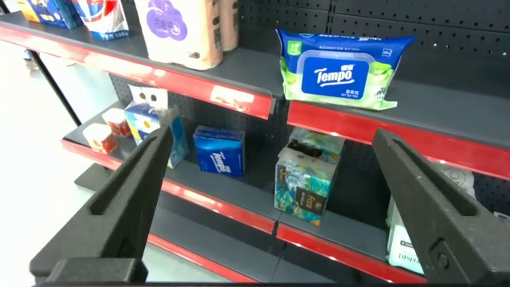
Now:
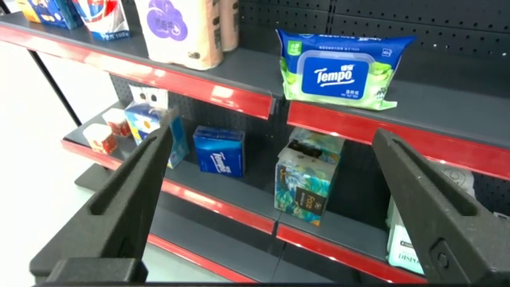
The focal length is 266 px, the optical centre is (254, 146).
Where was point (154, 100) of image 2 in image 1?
[154, 99]
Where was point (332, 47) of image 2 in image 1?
[332, 47]
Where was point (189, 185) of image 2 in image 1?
[189, 185]
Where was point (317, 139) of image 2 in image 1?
[317, 139]
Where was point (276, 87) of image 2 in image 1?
[275, 87]
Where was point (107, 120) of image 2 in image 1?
[106, 120]
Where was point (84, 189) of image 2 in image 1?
[85, 189]
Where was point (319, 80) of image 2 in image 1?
[319, 80]
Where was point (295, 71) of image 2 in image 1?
[295, 71]
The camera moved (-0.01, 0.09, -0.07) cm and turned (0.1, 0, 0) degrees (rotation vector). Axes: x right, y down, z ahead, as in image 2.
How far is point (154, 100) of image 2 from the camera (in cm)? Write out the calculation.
Match in image 1: (154, 99)
Lens distortion: small
With the camera's turn undone = (154, 99) rotated by (-0.1, 0, 0) degrees = (154, 99)
Shift in y = 99 − 100 = -1 px, too small to triangulate
Estimated depth ≈ 74.9 cm
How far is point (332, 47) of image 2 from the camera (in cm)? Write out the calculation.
Match in image 1: (332, 47)
Lens distortion: small
With the camera's turn undone = (332, 47) rotated by (-0.1, 0, 0) degrees = (332, 48)
Shift in y = 48 − 47 = 1 px, too small to triangulate
Estimated depth ≈ 39.4 cm
